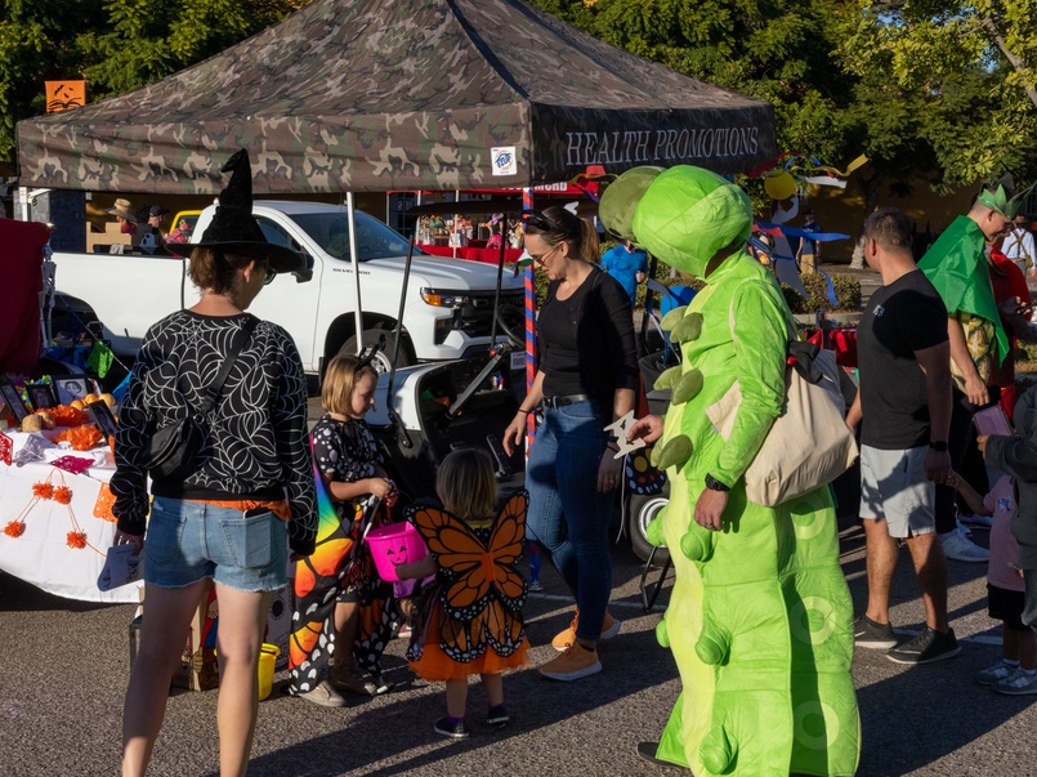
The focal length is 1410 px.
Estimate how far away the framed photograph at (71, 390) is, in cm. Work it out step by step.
Edge pixels: (53, 390), (90, 390)
True size ≈ 18.2 cm
Apparent size = 90 - 53 = 37 px
Depth = focal length * true size / apparent size = 1410 * 18.2 / 37 = 693.6 cm
